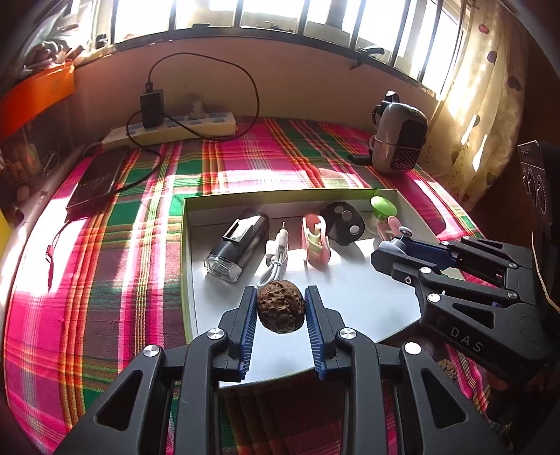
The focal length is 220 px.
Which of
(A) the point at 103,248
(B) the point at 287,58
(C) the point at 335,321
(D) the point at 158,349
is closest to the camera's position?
(D) the point at 158,349

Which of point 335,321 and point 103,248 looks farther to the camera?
point 103,248

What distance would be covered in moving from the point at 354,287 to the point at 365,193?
0.111 meters

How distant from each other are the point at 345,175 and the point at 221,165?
18.4 centimetres

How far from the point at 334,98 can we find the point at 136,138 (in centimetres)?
45.9

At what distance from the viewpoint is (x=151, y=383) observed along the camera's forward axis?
0.048 metres

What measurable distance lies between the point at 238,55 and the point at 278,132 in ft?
0.668

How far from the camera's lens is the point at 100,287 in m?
0.135

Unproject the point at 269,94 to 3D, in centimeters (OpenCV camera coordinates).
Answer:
(-2.5, -32.7, 41.5)

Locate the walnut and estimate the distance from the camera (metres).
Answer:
(280, 307), 0.107 metres

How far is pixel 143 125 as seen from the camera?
307 millimetres

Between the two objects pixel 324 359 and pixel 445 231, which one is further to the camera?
pixel 445 231

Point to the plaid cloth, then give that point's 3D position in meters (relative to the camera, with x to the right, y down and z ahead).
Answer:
[104,280], at (-0.154, 0.037, 0.141)

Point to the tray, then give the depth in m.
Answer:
[350,300], 0.168 m

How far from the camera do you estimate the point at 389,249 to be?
0.147 m

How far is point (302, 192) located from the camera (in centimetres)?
20.3

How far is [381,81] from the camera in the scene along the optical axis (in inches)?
16.77

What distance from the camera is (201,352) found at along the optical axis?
0.220 feet

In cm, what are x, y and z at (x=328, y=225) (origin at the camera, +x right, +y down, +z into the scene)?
(4.7, -1.2, 20.7)

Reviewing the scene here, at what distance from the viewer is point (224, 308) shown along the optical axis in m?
0.147
